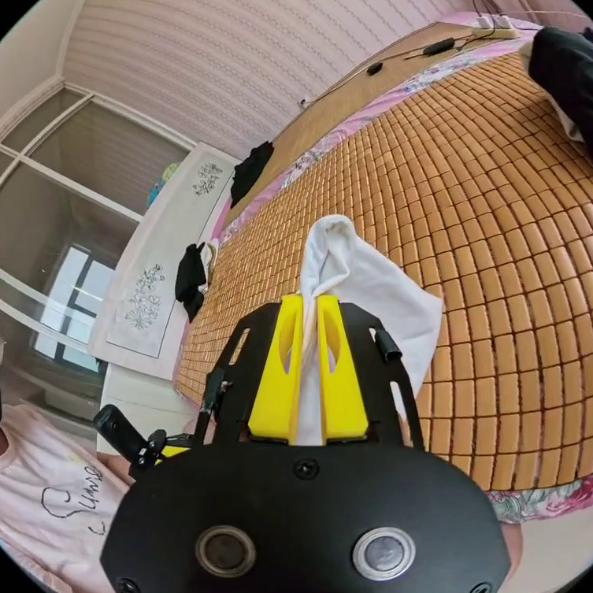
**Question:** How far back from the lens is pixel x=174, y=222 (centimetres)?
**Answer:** 148.6

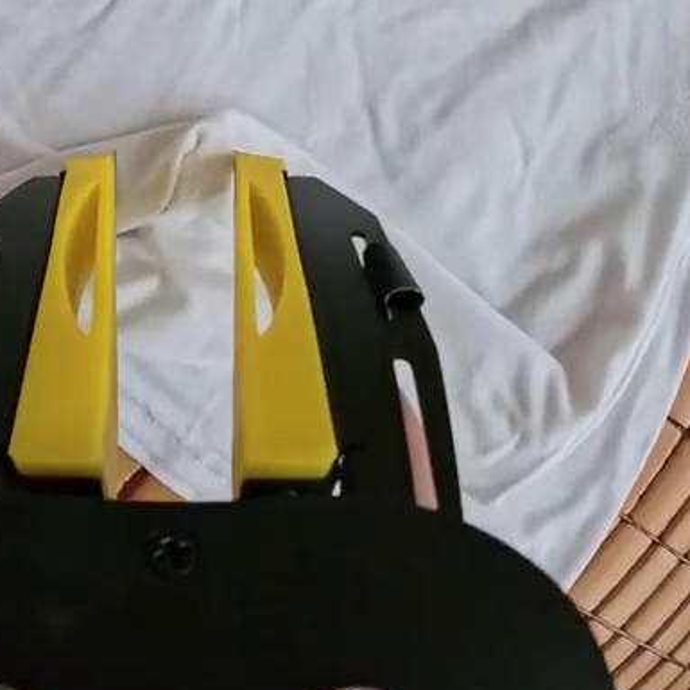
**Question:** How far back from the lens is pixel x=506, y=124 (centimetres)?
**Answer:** 19.1

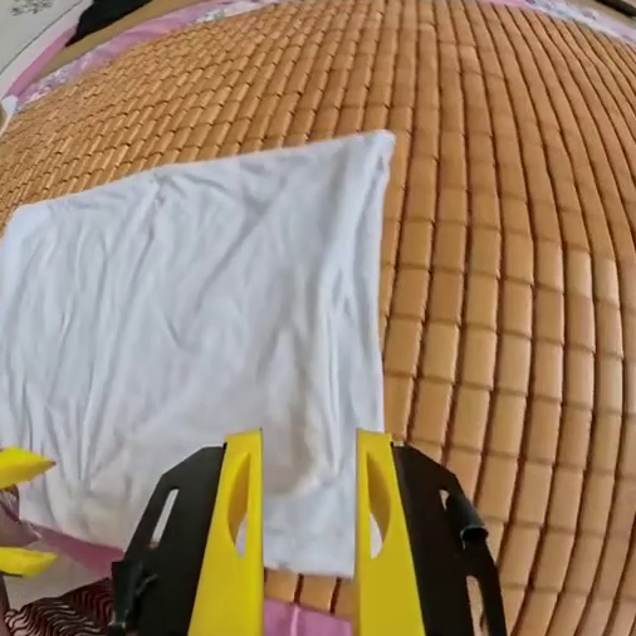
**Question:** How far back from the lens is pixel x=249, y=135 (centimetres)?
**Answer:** 38.5

